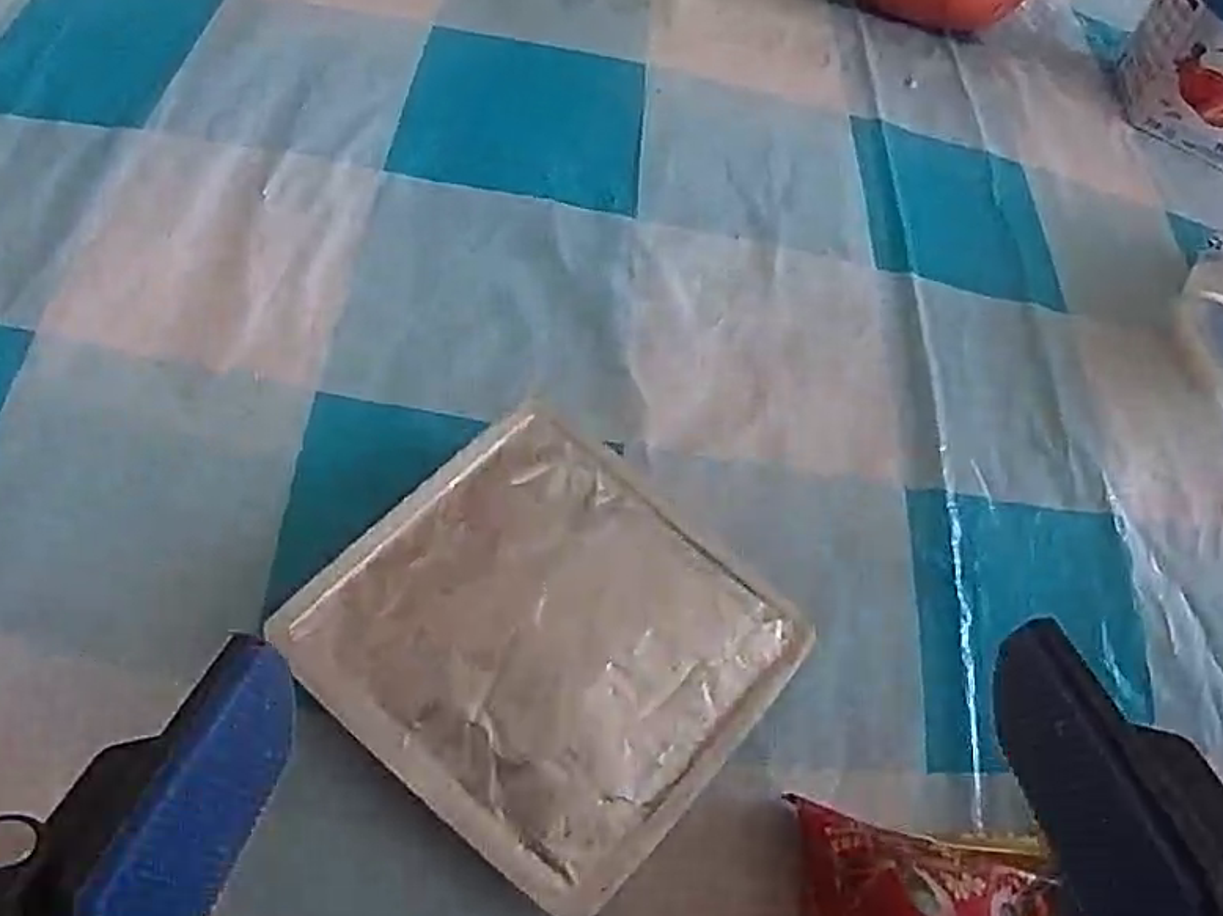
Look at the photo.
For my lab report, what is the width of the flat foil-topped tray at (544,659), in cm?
6.3 cm
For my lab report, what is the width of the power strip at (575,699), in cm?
No power strip in this image
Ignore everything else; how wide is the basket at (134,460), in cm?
Not in frame
